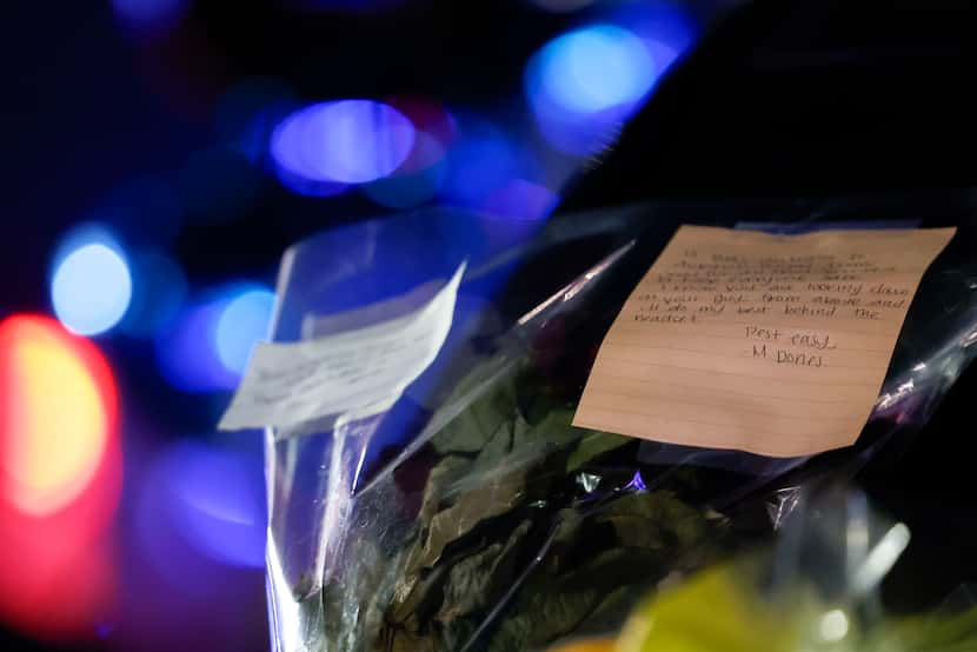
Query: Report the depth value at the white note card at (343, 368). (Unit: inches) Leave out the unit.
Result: 26.9
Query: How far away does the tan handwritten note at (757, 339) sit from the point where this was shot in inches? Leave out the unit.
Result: 22.9
